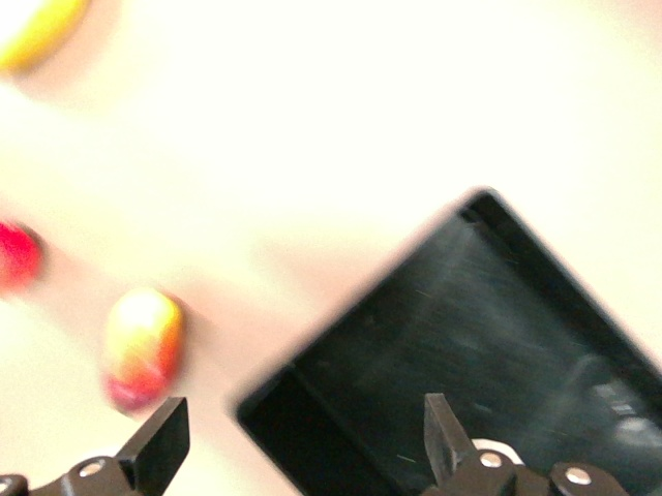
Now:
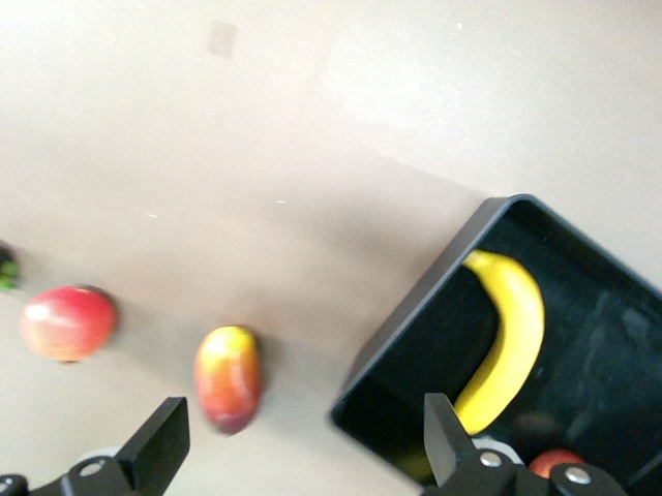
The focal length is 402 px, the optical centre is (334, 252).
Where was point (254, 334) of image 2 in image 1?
[183, 310]
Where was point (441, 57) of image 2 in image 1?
[431, 48]
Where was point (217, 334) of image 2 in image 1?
[140, 299]
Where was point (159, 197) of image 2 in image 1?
[115, 142]
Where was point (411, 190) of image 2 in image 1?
[377, 182]
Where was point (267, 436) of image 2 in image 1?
hidden
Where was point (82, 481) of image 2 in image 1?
on the gripper
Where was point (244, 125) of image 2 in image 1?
[218, 82]
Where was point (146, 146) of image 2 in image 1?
[113, 85]
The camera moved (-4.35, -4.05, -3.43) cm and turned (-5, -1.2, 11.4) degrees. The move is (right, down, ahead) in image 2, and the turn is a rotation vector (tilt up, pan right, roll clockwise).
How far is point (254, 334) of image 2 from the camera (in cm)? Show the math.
Same point in image 1: (183, 310)
Lens distortion: small
Corrected for the turn = (183, 310) rotated by (5, 1.2, -11.4) degrees = (205, 302)
Shift in x = 205 - 254 = -49 px
Pixels from centre = 205 - 334 = -129 px
Depth = (focal length * move right - pixels from centre * move ahead) / shift = (402 * (-4.35) - (-129) * (-3.43)) / (-49) = (-1748.7 - 442.47) / (-49) = -2191.17 / (-49) = 44.7 cm
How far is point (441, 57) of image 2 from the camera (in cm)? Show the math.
Same point in image 1: (431, 48)
Lens distortion: small
Corrected for the turn = (431, 48) rotated by (5, 1.2, -11.4) degrees = (397, -16)
Shift in y = -16 - 57 = -73 px
Pixels from centre = -16 - 252 = -268 px
Depth = (focal length * move down - pixels from centre * move ahead) / shift = (402 * (-4.05) - (-268) * (-3.43)) / (-73) = (-1628.1 - 919.24) / (-73) = -2547.34 / (-73) = 34.9 cm
